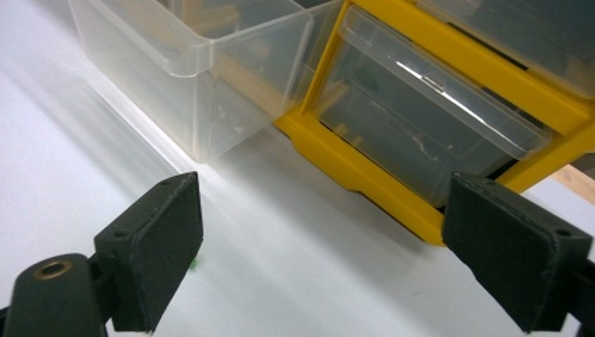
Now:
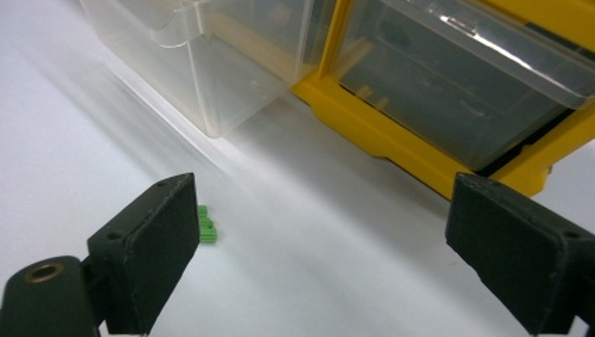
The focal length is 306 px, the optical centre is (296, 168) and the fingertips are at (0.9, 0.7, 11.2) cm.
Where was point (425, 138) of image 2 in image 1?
[394, 175]
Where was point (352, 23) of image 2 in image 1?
[335, 68]
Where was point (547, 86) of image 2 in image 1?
[498, 138]
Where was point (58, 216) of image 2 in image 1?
[23, 236]
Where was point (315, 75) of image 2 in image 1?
[297, 110]
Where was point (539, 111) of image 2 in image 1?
[489, 160]
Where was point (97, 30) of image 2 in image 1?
[86, 47]
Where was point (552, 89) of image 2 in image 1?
[501, 141]
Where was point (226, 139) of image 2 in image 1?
[209, 165]
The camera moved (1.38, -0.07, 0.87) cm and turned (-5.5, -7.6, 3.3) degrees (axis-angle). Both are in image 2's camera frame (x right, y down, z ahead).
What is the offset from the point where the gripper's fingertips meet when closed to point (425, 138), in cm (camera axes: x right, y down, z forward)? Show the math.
Same point in image 1: (394, 175)
Lens distortion: small
Corrected for the turn = (394, 175) rotated by (5.5, 7.6, -3.3) degrees = (441, 138)
Disparity in x = 441 - 425 = 16 px
Pixels from centre = 441 - 296 = 145 px
Depth = (focal length · move right - pixels from centre · move ahead) / disparity = (306 · 1.38 - 145 · 0.87) / 16 = (422.28 - 126.15) / 16 = 296.13 / 16 = 18.5 cm
Right of the camera = (x - centre x) · depth / focal length = (425 - 296) · 18.5 / 306 = 7.8 cm
Down from the camera = (y - centre y) · depth / focal length = (138 - 168) · 18.5 / 306 = -1.8 cm
From the fingertips = (right, down, depth) - fingertips = (7.8, -1.8, 18.5) - (0.9, 0.7, 11.2) = (6.9, -2.5, 7.3) cm
Between the fingers? no
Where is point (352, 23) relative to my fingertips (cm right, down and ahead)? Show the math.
Same point in image 1: (335, 68)
Lens distortion: small
Corrected for the turn = (335, 68) rotated by (5.5, 7.6, -3.3) degrees = (372, 28)
Disparity in x = 372 - 352 = 20 px
Pixels from centre = 372 - 296 = 76 px
Depth = (focal length · move right - pixels from centre · move ahead) / disparity = (306 · 1.38 - 76 · 0.87) / 20 = (422.28 - 66.12) / 20 = 356.16 / 20 = 17.8 cm
Right of the camera = (x - centre x) · depth / focal length = (352 - 296) · 17.8 / 306 = 3.3 cm
Down from the camera = (y - centre y) · depth / focal length = (23 - 168) · 17.8 / 306 = -8.4 cm
From the fingertips = (right, down, depth) - fingertips = (3.3, -8.4, 17.8) - (0.9, 0.7, 11.2) = (2.4, -9.1, 6.6) cm
Between the fingers? no
